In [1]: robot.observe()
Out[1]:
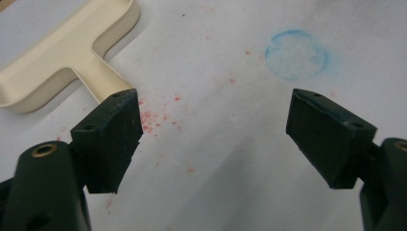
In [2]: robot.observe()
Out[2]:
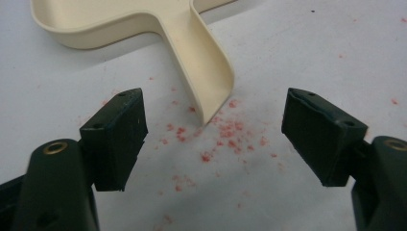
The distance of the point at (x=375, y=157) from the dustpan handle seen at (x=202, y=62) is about 10.8 cm.
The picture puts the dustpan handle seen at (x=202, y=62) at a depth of 14.3 cm.
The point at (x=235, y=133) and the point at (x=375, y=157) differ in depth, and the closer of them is the point at (x=375, y=157).
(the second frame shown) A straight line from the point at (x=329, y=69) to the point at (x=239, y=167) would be 9.1 cm long.
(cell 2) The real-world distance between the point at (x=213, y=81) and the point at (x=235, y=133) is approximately 3.8 cm.
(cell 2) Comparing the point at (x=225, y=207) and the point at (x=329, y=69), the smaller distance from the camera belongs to the point at (x=225, y=207).
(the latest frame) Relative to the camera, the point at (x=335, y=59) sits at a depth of 14.1 cm.
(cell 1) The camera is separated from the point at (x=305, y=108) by 9.0 cm.
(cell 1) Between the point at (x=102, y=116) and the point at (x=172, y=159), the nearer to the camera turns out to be the point at (x=102, y=116).
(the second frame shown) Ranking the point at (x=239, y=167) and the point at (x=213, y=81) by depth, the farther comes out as the point at (x=213, y=81).
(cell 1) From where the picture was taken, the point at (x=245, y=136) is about 14.4 cm away.
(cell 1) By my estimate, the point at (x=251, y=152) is 13.9 cm from the camera.
